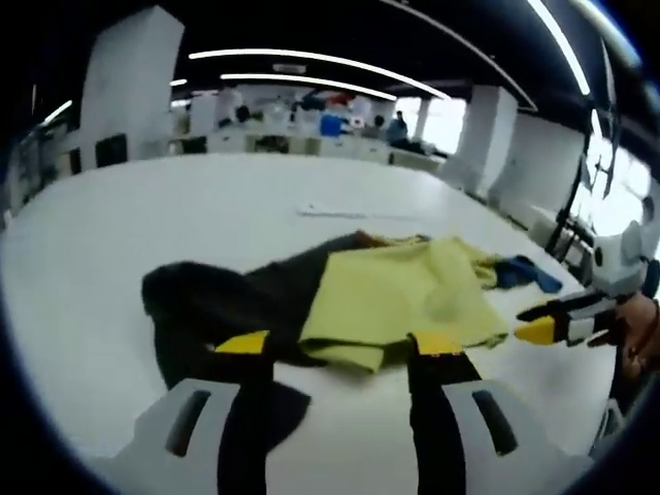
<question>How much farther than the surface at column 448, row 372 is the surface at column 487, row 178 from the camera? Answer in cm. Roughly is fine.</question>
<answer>Roughly 325 centimeters.</answer>
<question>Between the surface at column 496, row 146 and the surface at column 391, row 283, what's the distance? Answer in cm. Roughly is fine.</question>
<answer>About 443 centimeters.</answer>
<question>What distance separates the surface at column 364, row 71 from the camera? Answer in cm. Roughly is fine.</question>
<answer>About 447 centimeters from the camera.</answer>
